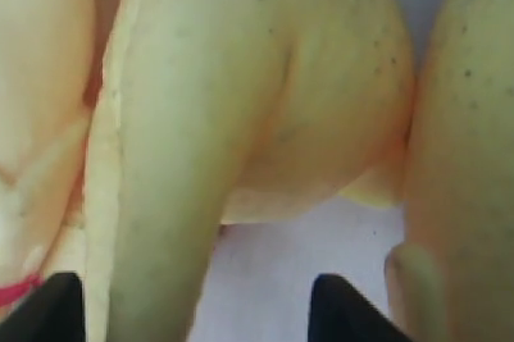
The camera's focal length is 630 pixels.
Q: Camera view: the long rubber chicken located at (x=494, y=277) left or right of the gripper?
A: right
